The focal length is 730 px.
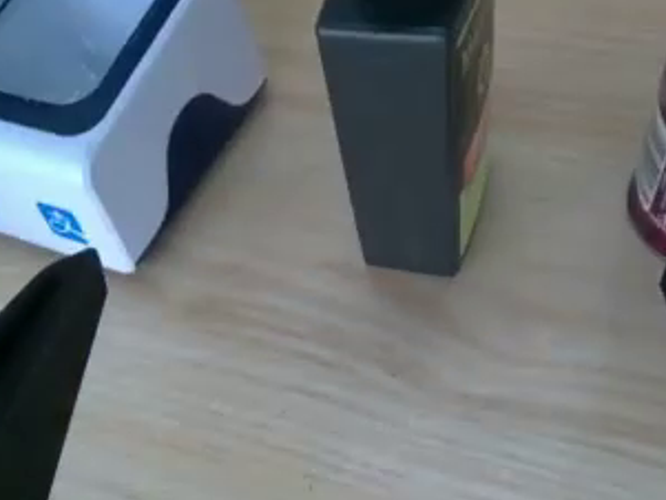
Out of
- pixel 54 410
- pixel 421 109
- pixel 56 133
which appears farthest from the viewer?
pixel 56 133

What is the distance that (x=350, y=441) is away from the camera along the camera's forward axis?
0.228 m

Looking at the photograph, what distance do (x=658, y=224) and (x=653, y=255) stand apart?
0.019 m

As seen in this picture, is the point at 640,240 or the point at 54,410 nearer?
the point at 54,410

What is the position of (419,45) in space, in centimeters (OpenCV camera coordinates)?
(2.1, -4.9, 17.8)

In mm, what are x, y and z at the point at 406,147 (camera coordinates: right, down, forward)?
(21, -29, 207)

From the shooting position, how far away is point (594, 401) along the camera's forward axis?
0.224 meters

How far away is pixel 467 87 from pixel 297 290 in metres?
0.100

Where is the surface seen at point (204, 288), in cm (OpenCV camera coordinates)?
(-4.8, 1.5, 27.1)

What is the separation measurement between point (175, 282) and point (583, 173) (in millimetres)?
159

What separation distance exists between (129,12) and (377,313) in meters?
0.144

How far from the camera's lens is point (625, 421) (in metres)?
0.219

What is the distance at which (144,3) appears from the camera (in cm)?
27.3

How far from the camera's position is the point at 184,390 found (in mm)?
246

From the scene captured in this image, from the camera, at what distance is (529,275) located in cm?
25.3

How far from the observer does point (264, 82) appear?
1.056 feet

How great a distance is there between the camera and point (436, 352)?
24.1 cm

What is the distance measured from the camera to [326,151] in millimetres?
304

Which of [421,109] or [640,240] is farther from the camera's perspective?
[640,240]

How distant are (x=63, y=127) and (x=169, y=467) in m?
0.118

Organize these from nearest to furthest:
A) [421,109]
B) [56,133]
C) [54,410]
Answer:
[54,410] < [421,109] < [56,133]

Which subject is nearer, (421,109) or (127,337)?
(421,109)
